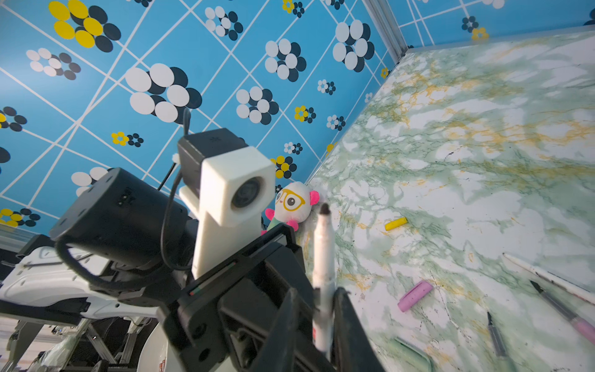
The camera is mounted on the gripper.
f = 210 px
I want to know the distance between the gripper fingertips and the plush toy. A rough figure will do.
=> That's about 44 centimeters.
I want to know the distance between the gripper fingertips and the slim white pen @ (323, 275). A rough figure will do.
=> That's about 2 centimeters.
